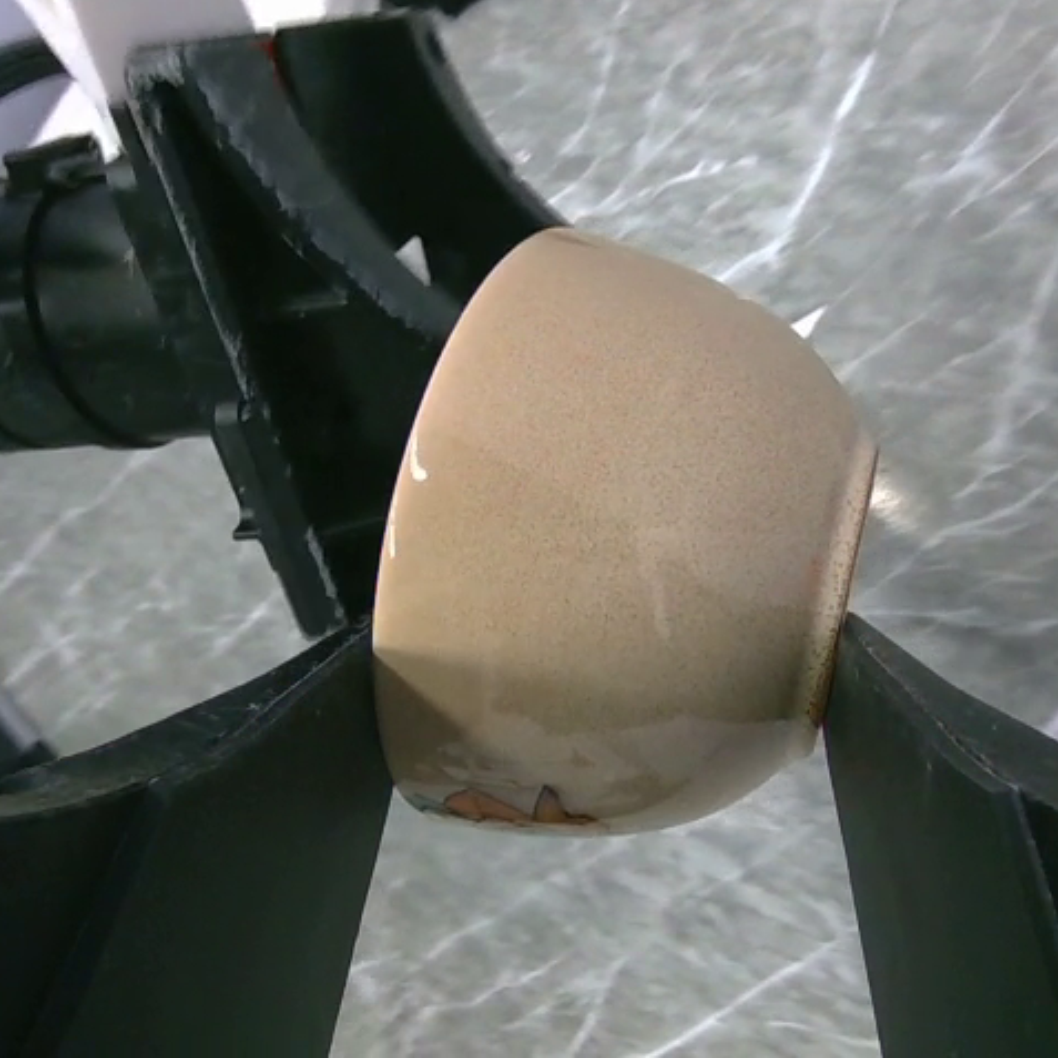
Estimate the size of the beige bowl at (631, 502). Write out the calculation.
Physical size ≈ 9.0 cm
Edge pixels: (559, 830), (680, 268)
Apparent size = √((680 − 559)² + (830 − 268)²) = 575 px
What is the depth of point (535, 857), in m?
0.390
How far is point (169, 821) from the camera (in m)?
0.075
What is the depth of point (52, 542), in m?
0.536
